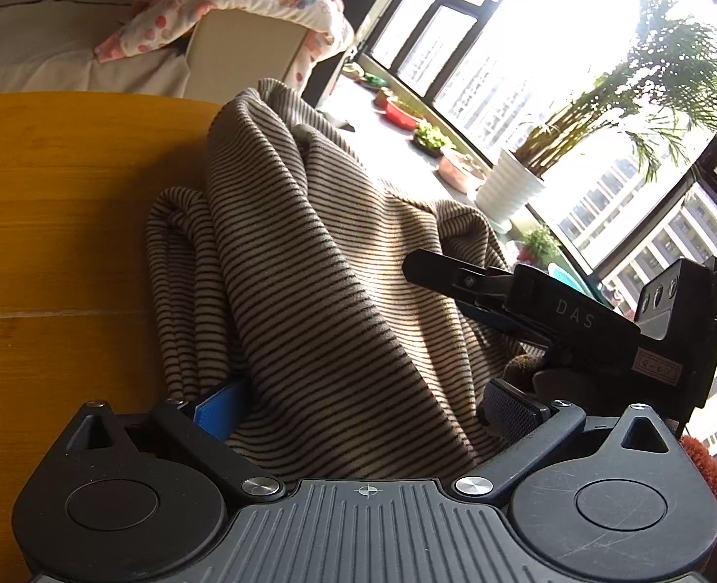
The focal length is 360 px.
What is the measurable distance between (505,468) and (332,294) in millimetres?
89

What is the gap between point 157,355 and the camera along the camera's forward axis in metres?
0.148

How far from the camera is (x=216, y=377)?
0.456 feet

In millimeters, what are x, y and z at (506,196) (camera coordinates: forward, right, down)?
(1769, 781, -502)

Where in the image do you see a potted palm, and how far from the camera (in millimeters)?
(646, 95), 1192 millimeters

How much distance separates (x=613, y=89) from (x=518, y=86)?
2.944 ft

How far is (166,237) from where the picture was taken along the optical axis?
0.183 m

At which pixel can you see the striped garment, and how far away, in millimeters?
(317, 264), 142 millimeters

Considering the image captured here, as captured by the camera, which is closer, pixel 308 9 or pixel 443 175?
pixel 308 9

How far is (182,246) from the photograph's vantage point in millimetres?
183

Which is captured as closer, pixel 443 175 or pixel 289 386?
pixel 289 386

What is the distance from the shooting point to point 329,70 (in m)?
1.214

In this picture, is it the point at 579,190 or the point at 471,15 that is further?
the point at 471,15

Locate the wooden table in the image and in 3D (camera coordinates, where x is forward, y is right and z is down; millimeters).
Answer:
(65, 216), at (160, -174, -45)

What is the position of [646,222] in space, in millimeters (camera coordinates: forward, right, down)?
(1457, 1530, -372)

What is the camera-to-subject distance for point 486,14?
211.5 centimetres

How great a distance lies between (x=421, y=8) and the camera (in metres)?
2.697

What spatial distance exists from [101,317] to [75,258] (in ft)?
0.140

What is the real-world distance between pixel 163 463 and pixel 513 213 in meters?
2.060

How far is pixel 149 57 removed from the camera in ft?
1.681
